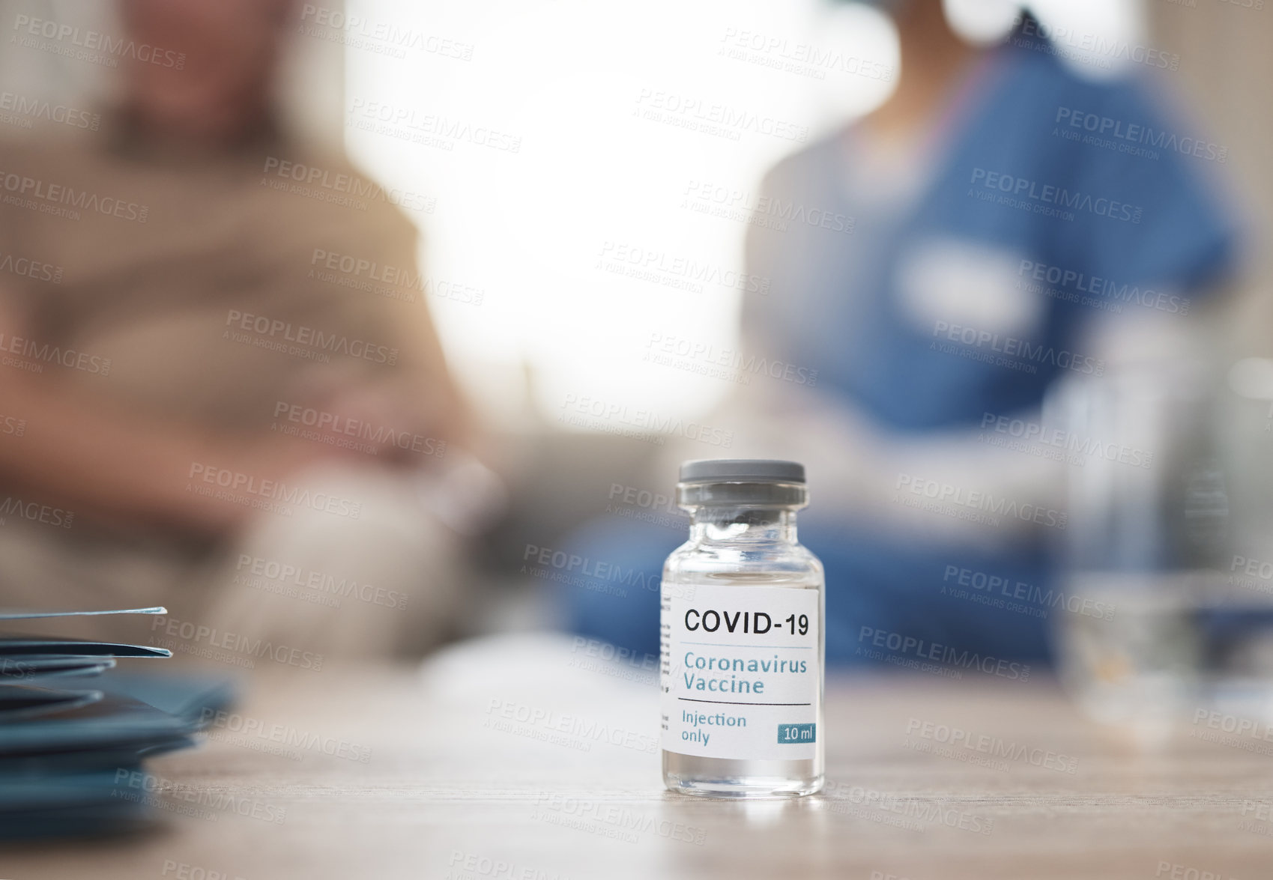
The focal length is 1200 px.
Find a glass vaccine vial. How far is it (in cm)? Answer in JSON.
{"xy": [741, 637], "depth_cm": 17.8}
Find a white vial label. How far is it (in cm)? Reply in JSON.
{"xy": [741, 672], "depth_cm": 17.7}
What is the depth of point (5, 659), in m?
0.160
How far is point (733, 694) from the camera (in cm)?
17.7
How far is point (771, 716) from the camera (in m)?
0.176
